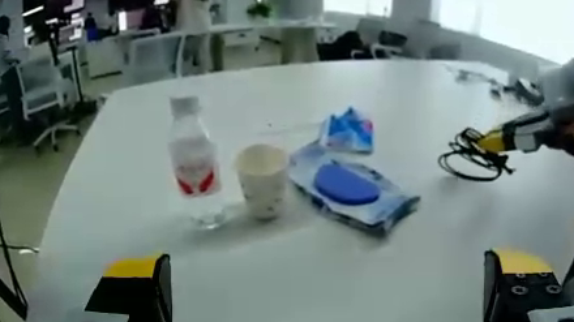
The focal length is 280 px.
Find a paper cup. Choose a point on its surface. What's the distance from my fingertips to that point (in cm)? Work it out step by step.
Where the fingertips would meet: at (310, 245), depth ≈ 12.4 cm
Paper cup: at (260, 163), depth ≈ 35.0 cm
Ahead = object depth - fingertip depth = 35.0 - 12.4 = 22.6 cm
Right of the fingertips ≈ -7.0 cm
Down from the fingertips ≈ -1.8 cm
Straight-line distance = √(ahead² + right² + down²) = √(22.6² + (-7.0)² + (-1.8)²) = 23.7 cm
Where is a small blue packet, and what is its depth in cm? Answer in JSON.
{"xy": [345, 133], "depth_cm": 52.1}
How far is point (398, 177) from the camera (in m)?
0.461
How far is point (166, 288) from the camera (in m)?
0.090
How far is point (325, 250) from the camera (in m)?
0.316
